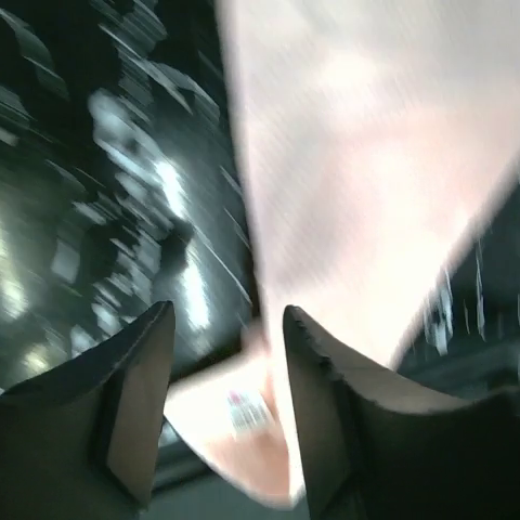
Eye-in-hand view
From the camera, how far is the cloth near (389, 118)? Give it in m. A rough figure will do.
0.26 m
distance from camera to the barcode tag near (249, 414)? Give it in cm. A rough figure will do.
28 cm
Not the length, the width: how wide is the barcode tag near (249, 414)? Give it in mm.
24 mm
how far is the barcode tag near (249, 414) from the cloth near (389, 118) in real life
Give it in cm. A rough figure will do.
21 cm
